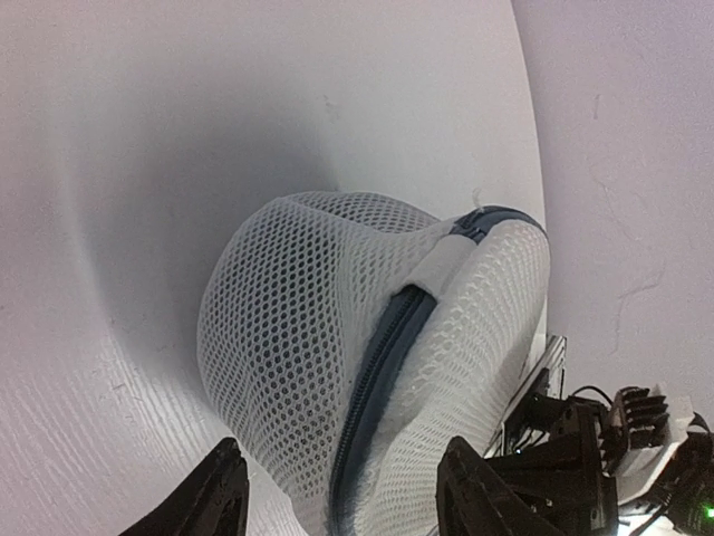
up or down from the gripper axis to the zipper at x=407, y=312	up
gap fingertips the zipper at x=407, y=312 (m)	0.044
